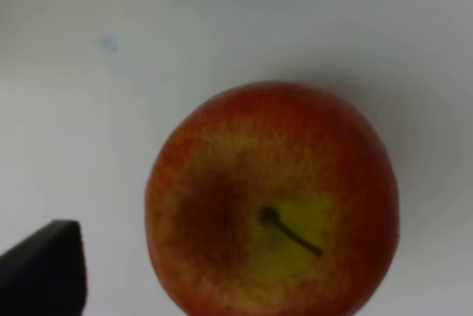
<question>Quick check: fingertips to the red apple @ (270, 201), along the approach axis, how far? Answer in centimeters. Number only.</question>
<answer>2.3</answer>
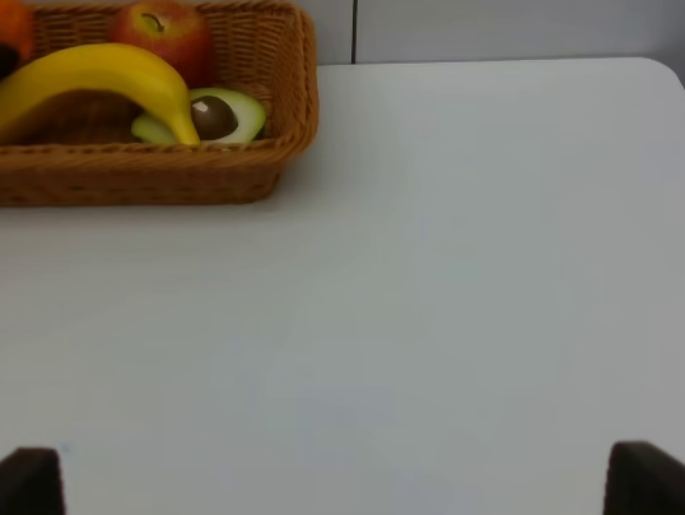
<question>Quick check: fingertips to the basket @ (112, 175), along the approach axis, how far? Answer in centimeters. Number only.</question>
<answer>36.5</answer>
